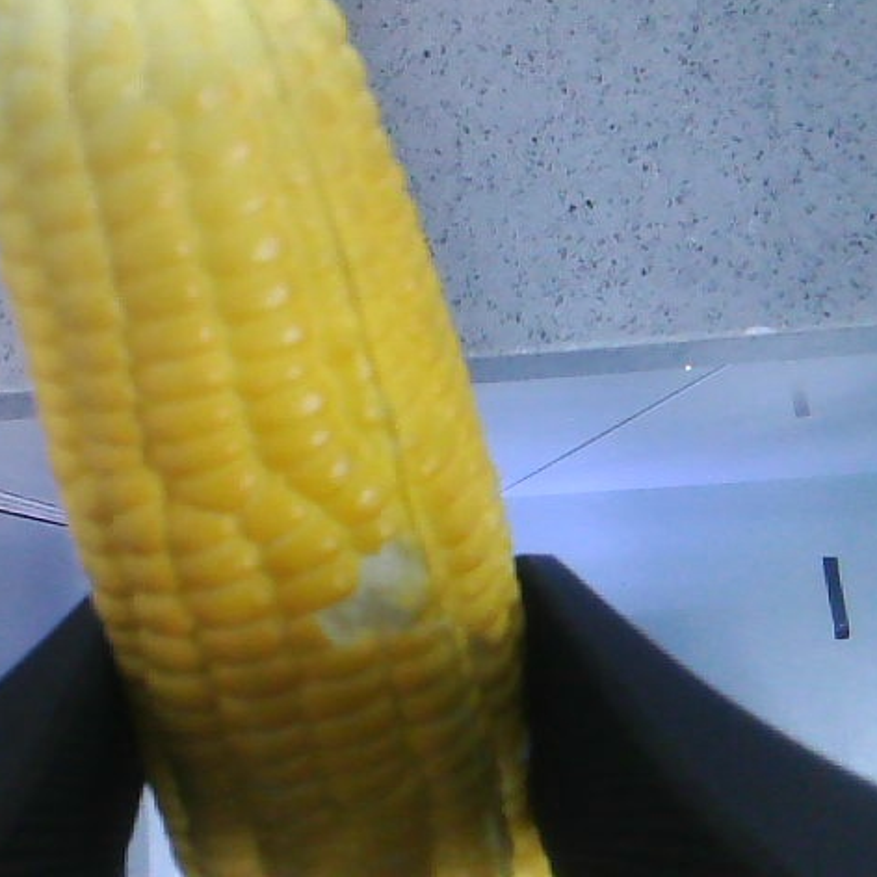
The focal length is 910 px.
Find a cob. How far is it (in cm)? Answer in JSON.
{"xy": [274, 472], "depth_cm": 8.3}
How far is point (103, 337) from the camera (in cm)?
8.2
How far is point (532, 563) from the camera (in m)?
0.110
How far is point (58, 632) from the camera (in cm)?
9.9
